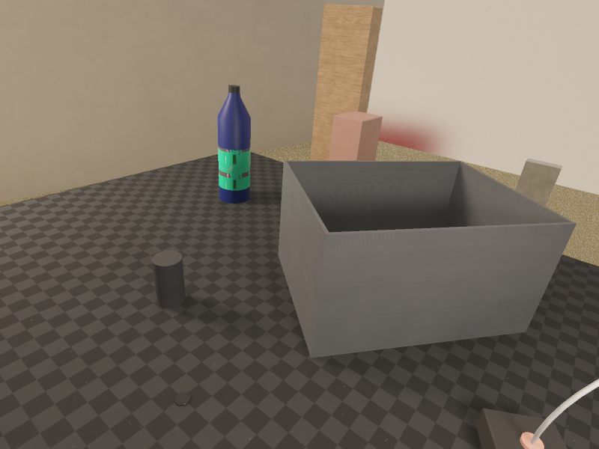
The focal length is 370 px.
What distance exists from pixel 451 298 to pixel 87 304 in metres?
0.611

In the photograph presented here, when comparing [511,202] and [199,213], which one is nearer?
[511,202]

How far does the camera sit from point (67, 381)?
20.15 inches

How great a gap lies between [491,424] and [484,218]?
16.39 inches

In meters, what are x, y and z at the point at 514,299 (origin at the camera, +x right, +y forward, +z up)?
(0.359, 0.623, -0.125)

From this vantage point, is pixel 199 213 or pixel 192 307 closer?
pixel 192 307

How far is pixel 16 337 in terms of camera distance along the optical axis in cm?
57.3

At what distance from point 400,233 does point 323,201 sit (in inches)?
12.11

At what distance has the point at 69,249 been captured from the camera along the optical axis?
794 millimetres

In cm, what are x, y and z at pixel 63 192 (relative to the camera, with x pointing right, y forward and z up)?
(-65.7, 104.0, 8.8)

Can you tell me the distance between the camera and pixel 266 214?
1016 mm

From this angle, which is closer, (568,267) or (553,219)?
(553,219)

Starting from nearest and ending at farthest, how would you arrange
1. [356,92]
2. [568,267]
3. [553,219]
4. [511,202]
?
1. [553,219]
2. [511,202]
3. [568,267]
4. [356,92]

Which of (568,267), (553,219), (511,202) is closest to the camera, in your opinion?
(553,219)

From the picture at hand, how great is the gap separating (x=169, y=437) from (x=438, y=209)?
2.301 ft

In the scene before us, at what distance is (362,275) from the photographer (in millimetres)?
525

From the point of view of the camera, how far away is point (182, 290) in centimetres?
65.9

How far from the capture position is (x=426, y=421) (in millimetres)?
499

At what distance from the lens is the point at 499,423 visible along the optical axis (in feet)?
1.521

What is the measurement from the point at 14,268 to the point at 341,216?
0.660 meters

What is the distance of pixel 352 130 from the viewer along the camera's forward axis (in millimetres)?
2169

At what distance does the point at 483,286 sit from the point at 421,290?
0.362 ft

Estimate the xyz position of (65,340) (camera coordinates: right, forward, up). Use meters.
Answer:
(-0.359, 0.574, -0.179)
